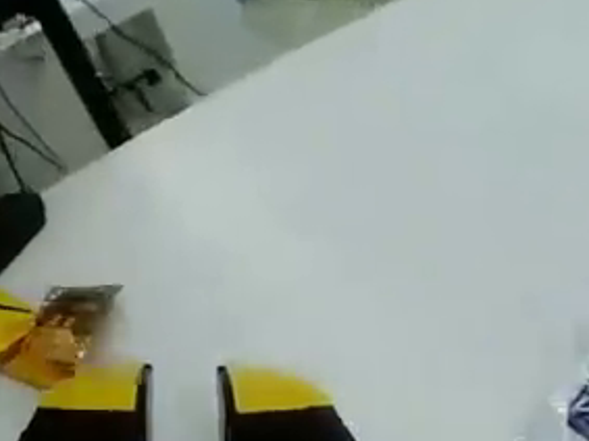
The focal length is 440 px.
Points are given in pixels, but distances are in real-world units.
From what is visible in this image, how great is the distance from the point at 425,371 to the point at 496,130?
16.9 centimetres

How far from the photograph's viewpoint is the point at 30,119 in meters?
1.42

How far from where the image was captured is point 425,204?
0.750 ft

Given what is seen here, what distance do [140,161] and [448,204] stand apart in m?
0.23

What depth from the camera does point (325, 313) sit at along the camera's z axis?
0.19 meters

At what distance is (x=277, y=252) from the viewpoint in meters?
0.22

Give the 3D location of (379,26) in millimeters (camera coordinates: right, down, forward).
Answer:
(98, -197, 425)

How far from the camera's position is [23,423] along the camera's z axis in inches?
6.35

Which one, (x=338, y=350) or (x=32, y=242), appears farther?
(x=32, y=242)

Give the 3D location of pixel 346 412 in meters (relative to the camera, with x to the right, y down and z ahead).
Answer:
(0.023, 0.072, 0.155)

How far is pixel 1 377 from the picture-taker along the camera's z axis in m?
0.18

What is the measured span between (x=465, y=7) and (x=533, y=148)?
270mm

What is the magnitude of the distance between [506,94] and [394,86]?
9.0cm

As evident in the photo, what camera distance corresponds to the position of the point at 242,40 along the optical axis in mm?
1896

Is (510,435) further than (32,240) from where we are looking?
No

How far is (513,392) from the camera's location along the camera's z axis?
145 millimetres

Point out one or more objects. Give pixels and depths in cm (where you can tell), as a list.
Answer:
- blue label (585,419)
- gold sachet (63,317): 19.7 cm
